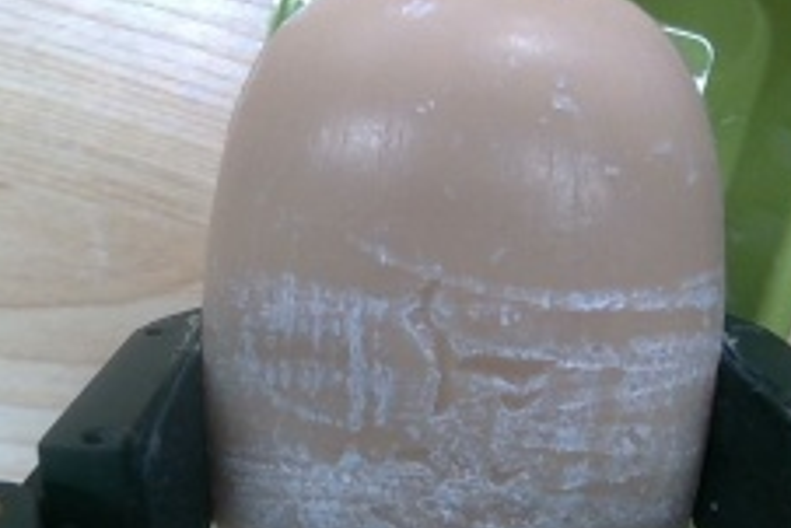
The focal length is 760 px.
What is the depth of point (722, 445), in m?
0.082
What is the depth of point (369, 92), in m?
0.066
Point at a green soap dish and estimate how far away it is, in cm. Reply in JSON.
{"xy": [782, 78], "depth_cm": 13.1}
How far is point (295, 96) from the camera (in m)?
0.069
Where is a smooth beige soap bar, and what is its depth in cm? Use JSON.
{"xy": [467, 340], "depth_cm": 7.0}
